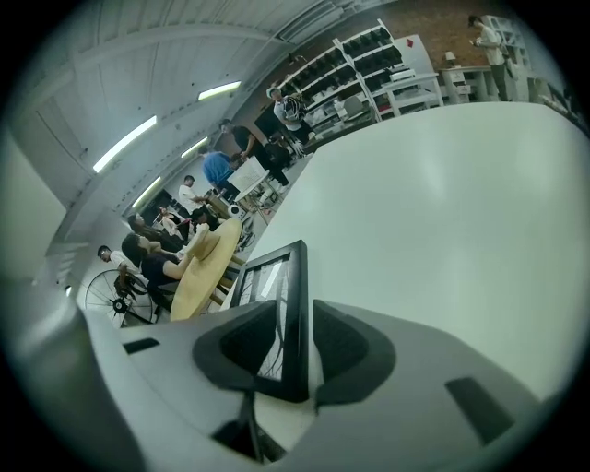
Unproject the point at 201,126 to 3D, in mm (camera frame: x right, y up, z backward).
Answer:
(-2999, 3479, -3322)

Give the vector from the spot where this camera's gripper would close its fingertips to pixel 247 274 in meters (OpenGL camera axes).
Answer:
(-0.053, 0.002, -0.063)

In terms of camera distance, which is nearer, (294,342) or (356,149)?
(294,342)

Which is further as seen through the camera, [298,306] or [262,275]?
[262,275]

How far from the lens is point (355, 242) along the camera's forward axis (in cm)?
13.6

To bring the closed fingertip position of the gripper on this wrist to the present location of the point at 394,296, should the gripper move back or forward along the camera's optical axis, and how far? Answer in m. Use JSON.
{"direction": "back", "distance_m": 0.022}

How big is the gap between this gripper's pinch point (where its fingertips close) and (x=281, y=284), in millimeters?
29

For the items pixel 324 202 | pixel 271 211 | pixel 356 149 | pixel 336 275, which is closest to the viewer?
pixel 336 275

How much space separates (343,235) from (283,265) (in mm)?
74

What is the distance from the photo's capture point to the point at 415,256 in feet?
0.296

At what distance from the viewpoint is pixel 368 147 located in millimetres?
242

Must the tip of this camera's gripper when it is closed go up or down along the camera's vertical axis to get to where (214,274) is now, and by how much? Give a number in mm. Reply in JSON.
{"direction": "down", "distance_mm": 77}

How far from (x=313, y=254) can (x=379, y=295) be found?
8.3 cm

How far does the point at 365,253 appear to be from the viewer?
12.2 cm

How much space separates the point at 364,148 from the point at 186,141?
5.685 metres

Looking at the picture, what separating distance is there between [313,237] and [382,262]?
90 mm

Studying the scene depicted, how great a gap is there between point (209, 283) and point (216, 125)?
5.998 meters

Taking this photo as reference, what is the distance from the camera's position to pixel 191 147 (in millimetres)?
3513

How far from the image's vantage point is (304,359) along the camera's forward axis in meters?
0.093

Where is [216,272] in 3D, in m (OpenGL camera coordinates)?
(-0.255, -0.124, -0.411)

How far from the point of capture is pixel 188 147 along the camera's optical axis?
11.419 ft

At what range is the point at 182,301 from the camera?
0.464m

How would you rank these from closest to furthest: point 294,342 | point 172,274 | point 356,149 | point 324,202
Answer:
1. point 294,342
2. point 324,202
3. point 356,149
4. point 172,274

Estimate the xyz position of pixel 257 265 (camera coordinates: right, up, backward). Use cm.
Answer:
(-4.4, -3.8, -16.2)

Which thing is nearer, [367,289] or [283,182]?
[367,289]

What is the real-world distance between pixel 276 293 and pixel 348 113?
1.540 meters

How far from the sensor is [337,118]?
258.0 cm
